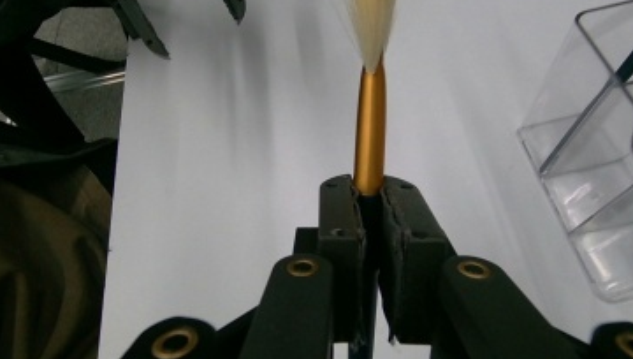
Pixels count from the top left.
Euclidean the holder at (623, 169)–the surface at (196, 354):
20.5cm
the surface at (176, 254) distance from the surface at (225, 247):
3.7cm
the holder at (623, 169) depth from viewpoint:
17.6cm
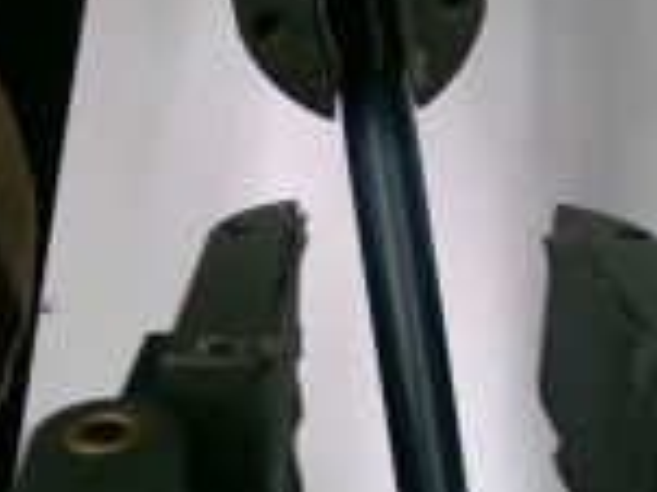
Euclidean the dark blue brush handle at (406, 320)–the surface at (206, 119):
12.8cm
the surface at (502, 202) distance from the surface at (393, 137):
10.5cm
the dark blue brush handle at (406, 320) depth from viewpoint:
9.8cm
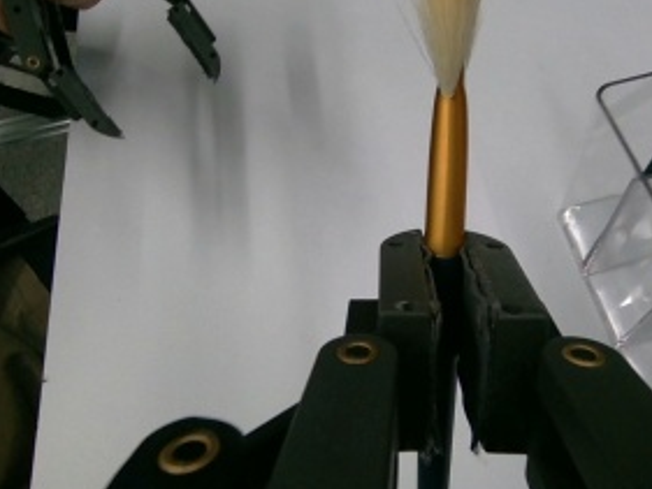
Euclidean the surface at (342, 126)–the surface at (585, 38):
18.3cm
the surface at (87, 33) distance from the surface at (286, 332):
32.7cm
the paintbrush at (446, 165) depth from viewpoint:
8.9cm
